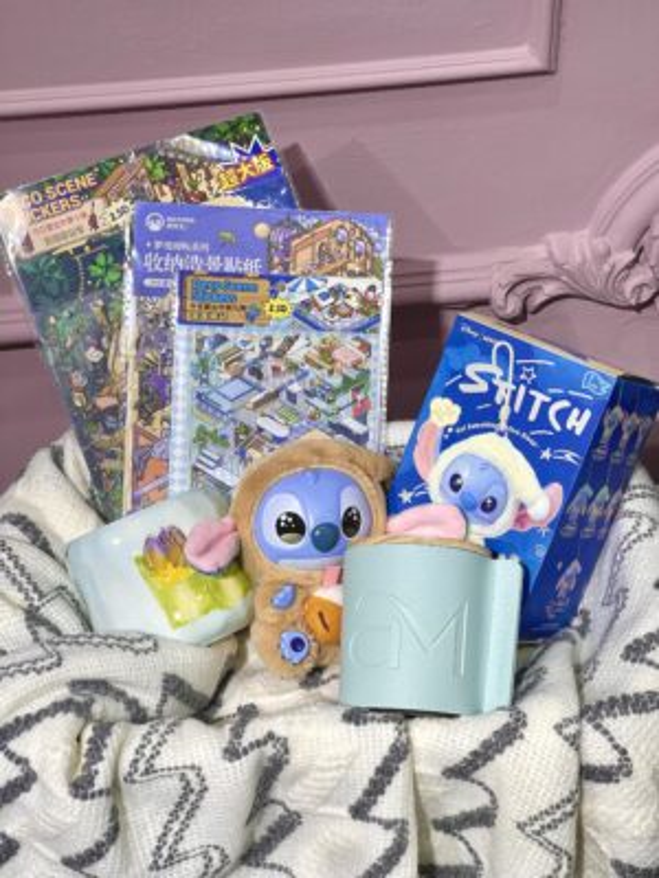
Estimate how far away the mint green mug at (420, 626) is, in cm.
94.1
